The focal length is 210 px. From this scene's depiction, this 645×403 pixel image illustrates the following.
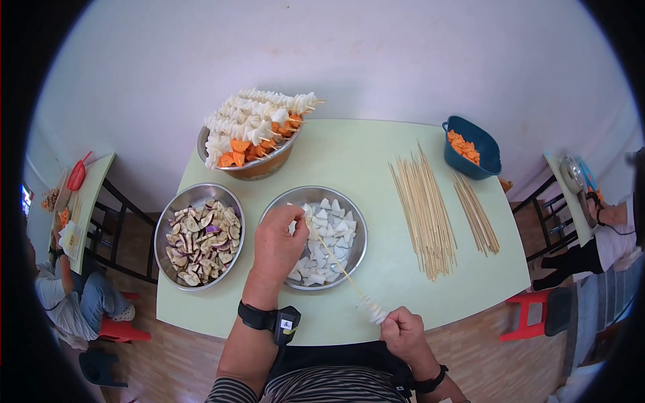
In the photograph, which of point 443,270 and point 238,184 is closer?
point 443,270

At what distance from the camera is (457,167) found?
526 millimetres

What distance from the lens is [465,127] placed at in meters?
0.547

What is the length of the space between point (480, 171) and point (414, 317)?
44.1 cm

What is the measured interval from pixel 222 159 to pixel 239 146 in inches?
1.65

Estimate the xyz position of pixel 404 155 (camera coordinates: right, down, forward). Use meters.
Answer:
(0.190, -0.122, 0.548)

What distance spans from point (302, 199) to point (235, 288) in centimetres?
24.7

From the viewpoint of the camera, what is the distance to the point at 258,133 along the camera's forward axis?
0.331 meters

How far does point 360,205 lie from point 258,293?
28.5 cm

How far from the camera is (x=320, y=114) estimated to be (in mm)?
522

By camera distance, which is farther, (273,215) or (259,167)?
(259,167)

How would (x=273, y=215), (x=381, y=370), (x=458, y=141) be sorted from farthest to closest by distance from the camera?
(x=458, y=141) > (x=381, y=370) > (x=273, y=215)

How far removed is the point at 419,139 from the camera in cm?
58.4

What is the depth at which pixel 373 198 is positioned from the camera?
0.477m

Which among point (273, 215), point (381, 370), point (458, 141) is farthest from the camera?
point (458, 141)

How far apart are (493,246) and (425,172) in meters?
0.279

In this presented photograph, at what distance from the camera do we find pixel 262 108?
0.360 metres

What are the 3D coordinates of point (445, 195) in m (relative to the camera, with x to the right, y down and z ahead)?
(0.286, -0.009, 0.493)

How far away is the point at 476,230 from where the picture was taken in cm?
44.3

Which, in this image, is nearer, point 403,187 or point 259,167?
point 259,167

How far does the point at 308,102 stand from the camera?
400mm

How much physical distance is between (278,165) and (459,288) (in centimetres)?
50.3

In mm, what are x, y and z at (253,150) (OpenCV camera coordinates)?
(-172, -101, 393)
